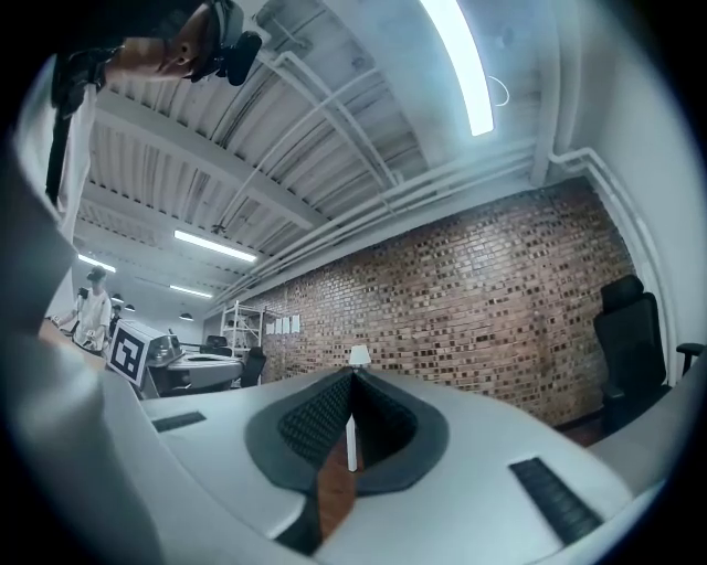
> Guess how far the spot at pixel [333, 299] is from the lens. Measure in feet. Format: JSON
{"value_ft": 7.5}
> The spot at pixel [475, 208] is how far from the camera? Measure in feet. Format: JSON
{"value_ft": 4.8}
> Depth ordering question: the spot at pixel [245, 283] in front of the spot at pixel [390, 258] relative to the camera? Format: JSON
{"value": false}
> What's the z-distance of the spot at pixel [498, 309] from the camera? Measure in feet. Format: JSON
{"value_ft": 3.8}
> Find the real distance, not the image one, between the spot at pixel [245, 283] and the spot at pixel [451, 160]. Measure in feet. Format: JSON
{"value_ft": 14.6}
